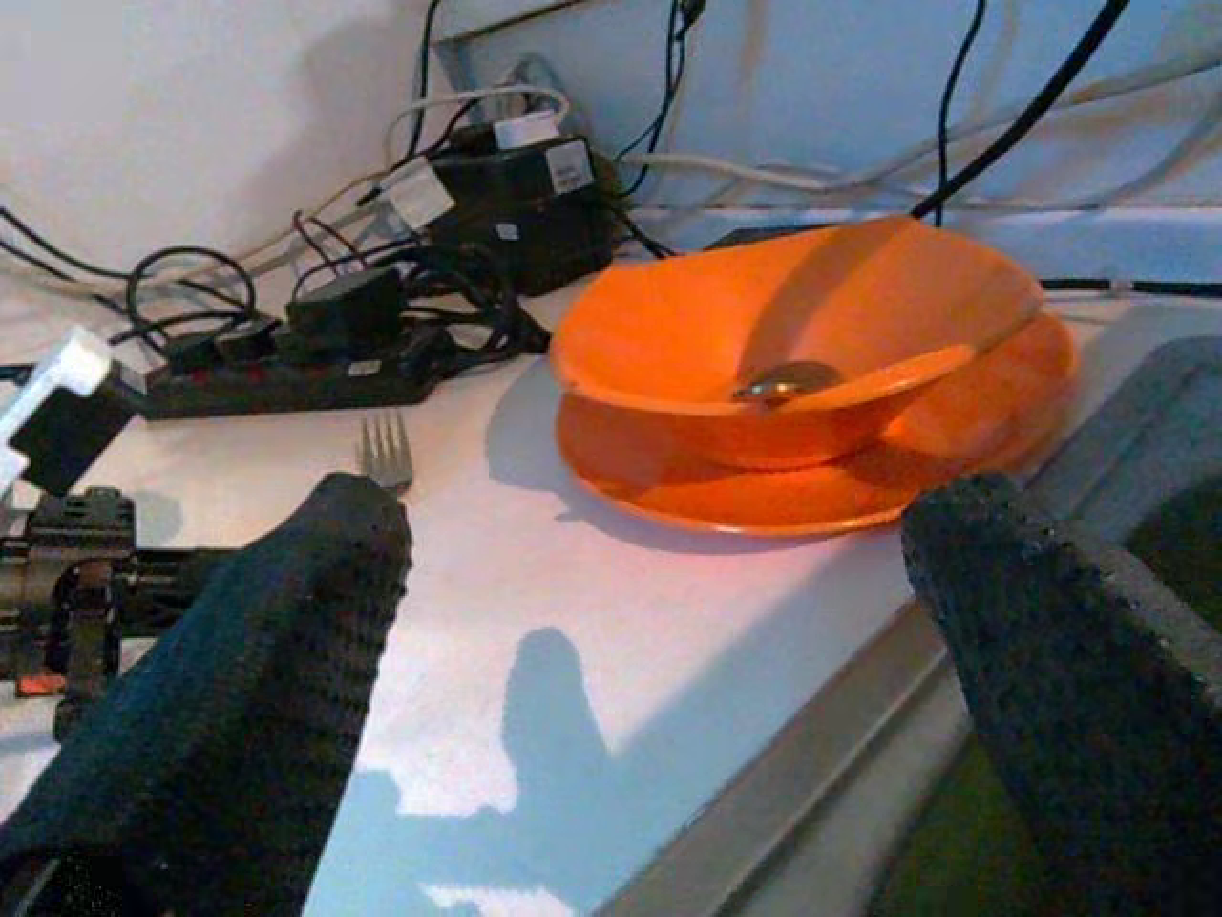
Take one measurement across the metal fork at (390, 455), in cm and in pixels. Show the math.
True size ≈ 2.7 cm
Endpoints: (359, 463), (409, 451)
Apparent size = √((409 - 359)² + (463 - 451)²) = 51 px
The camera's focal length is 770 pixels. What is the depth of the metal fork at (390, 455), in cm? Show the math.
Depth = focal length × true size / apparent size = 770 × 2.7 / 51 = 40.8 cm
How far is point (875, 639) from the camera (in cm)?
22.7
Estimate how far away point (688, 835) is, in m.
0.184
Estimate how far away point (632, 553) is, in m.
0.289
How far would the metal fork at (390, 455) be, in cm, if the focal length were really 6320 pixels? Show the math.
Depth = focal length × true size / apparent size = 6320 × 2.7 / 51 = 334.6 cm
